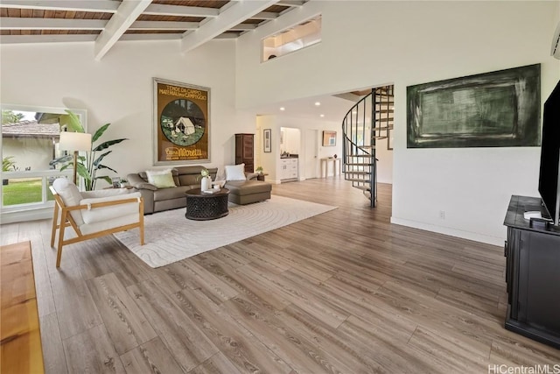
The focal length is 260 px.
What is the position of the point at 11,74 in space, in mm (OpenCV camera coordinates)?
(-4501, -1894, 4414)

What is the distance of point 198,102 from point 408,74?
5.04 meters

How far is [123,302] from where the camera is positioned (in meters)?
2.21

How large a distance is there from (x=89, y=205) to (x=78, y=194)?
262mm

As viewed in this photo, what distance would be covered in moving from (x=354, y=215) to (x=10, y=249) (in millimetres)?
4707

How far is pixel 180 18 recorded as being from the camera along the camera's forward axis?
17.5ft

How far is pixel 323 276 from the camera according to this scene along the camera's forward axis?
8.87ft

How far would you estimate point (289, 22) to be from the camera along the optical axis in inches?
240

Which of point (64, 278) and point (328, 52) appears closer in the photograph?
point (64, 278)

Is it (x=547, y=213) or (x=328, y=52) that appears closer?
(x=547, y=213)

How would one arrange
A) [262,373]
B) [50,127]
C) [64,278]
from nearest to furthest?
[262,373], [64,278], [50,127]

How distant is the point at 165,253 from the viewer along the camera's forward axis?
326 centimetres

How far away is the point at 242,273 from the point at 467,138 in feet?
11.7

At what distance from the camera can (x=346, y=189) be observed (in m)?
8.40

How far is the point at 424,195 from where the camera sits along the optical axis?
4.23m

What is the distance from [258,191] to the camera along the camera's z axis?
6.29 metres

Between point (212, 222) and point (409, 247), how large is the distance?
3.15m

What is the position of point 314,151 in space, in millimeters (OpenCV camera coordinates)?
(1496, -1553, 11383)

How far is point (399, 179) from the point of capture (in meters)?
4.50

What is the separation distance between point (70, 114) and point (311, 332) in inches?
217

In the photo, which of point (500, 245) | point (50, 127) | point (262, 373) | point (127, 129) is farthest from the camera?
point (127, 129)

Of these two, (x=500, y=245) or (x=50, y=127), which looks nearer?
(x=500, y=245)

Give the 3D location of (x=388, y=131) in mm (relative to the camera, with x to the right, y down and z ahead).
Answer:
(2856, -1445, 6895)
